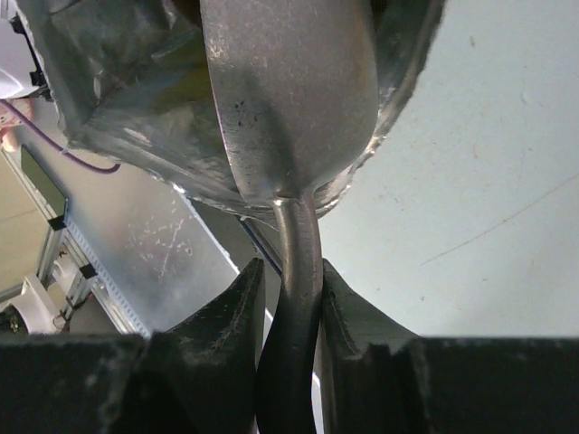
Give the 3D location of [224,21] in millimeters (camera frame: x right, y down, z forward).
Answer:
(-15, -45, 89)

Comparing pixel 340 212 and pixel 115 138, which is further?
pixel 340 212

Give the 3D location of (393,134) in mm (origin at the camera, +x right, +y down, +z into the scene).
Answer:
(90, -72, 338)

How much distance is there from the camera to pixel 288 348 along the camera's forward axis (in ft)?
0.326

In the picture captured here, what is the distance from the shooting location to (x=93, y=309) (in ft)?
2.870

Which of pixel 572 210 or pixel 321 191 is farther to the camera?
pixel 572 210

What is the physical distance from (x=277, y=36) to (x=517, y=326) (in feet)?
1.117

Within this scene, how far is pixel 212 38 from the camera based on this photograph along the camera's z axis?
9.1 cm

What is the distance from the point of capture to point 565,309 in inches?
11.90

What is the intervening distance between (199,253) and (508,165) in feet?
1.342

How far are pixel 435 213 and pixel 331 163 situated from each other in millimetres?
263

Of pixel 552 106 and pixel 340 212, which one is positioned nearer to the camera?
pixel 552 106

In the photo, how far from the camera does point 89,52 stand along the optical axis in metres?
0.103

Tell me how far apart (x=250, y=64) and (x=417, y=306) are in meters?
0.344

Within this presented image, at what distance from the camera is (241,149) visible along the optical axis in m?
0.099

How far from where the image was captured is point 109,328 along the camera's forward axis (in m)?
0.861

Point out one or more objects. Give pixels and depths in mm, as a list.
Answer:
- grey metal scoop (291, 90): 93 mm

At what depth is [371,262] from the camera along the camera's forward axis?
0.397m
